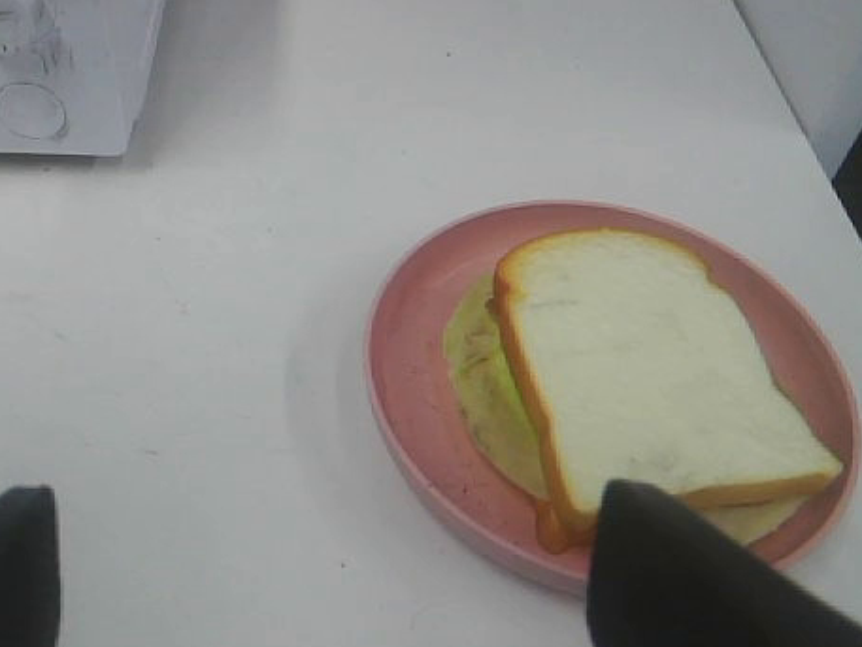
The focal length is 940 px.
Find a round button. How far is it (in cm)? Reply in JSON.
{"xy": [29, 112], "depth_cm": 49.0}
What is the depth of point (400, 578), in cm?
37.6
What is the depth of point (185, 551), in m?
0.381
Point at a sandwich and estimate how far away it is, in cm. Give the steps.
Position in the image: (657, 372)
Opposite edges: (508, 478), (746, 321)
Span in the image = sqrt((746 - 508)^2 + (478 - 321)^2) = 285 px
True span: about 12.4 cm
Depth = focal length * true span / span in the image = 940 * 12.4 / 285 = 40.9 cm
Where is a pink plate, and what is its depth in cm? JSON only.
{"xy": [412, 410], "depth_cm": 41.6}
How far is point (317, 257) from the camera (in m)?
0.491
